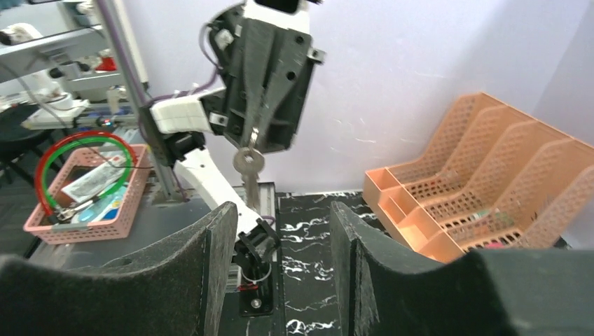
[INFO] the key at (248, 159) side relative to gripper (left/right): left
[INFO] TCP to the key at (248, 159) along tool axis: 5.0 centimeters
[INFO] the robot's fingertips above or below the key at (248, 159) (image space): below
